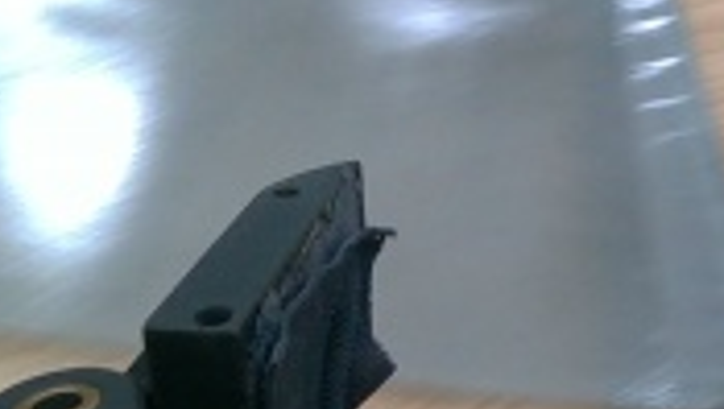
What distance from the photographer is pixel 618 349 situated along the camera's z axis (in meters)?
0.208

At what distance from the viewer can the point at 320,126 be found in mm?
273

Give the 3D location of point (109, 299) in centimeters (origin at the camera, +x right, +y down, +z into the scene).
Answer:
(-5.5, 2.1, 21.6)

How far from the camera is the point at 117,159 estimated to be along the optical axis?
255 millimetres

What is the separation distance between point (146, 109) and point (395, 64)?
3.14 inches

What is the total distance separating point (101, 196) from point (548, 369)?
0.121 meters

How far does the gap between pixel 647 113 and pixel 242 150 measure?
5.16 inches

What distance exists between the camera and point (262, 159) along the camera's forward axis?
0.847 feet

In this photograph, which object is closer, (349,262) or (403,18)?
(349,262)

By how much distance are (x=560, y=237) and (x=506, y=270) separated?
0.069 ft

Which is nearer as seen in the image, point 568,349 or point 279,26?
point 568,349

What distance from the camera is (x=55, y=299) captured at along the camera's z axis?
0.708 ft

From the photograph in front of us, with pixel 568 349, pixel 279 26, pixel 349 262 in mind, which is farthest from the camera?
pixel 279 26

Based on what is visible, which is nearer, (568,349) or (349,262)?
(349,262)

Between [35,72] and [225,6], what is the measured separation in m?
0.069

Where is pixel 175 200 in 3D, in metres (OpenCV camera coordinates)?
(-0.046, -0.001, 0.243)

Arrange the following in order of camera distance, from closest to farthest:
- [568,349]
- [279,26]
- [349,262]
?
[349,262], [568,349], [279,26]

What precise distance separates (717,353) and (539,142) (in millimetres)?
92

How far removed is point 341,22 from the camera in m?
0.322

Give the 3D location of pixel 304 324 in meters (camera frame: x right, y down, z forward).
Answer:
(-0.005, 0.011, 0.085)

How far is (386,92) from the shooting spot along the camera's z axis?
0.947ft

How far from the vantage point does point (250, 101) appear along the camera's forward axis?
0.921 feet

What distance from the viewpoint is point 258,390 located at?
0.076 metres
